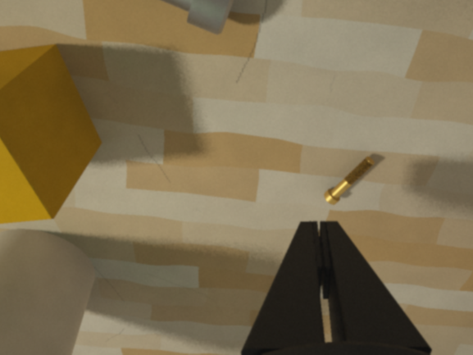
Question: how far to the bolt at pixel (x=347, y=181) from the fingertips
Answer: 3.6 centimetres

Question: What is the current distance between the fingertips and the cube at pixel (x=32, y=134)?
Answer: 8.8 centimetres

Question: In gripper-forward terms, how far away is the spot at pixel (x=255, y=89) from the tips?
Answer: 3.7 centimetres

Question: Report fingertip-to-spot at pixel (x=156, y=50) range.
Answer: 7.8 centimetres

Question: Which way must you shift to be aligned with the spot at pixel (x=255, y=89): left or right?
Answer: left

